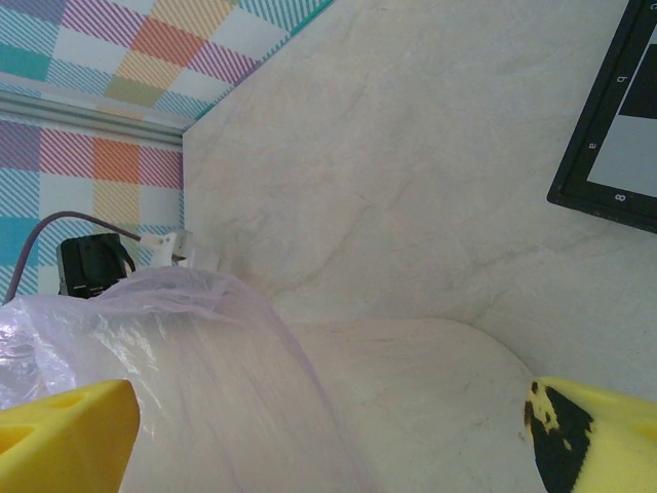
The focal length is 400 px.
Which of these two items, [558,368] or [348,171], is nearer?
[558,368]

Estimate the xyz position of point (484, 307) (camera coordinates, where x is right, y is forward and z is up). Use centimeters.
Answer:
(13.6, 34.1, -5.1)

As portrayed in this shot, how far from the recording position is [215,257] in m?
0.731

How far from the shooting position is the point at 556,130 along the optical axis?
0.301 metres

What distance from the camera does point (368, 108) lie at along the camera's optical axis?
0.451m

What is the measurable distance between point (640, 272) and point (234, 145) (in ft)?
1.936

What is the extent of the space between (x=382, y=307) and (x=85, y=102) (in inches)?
27.35

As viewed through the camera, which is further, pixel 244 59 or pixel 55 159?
pixel 55 159

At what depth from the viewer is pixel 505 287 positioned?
1.075 feet

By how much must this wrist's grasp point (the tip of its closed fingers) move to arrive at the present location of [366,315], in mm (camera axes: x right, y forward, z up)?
(46, 351, -39)

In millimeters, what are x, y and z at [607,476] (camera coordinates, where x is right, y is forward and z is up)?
(48, 67, -38)

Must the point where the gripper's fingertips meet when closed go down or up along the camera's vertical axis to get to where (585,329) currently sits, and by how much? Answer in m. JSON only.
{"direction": "down", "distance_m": 0.022}

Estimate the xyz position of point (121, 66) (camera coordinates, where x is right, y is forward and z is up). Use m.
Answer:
(-0.329, 0.652, 0.296)

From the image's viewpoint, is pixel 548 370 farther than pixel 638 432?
Yes

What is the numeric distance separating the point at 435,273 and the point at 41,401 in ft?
1.115

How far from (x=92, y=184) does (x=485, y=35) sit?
75.2 cm

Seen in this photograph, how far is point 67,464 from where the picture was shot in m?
0.070

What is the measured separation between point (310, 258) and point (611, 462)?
0.460 meters

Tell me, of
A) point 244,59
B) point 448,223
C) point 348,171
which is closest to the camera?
point 448,223

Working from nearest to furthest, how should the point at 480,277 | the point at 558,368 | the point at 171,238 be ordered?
the point at 558,368
the point at 480,277
the point at 171,238

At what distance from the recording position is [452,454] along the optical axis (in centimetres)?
17.6

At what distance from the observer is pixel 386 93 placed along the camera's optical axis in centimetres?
43.1

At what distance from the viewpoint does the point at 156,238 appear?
0.585m

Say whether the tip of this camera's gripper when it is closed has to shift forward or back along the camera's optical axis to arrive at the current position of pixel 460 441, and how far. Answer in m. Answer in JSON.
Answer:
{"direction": "forward", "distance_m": 0.089}

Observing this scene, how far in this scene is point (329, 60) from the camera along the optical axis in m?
0.505

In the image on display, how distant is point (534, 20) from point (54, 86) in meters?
0.748

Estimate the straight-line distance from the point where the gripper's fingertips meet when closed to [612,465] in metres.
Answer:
0.053
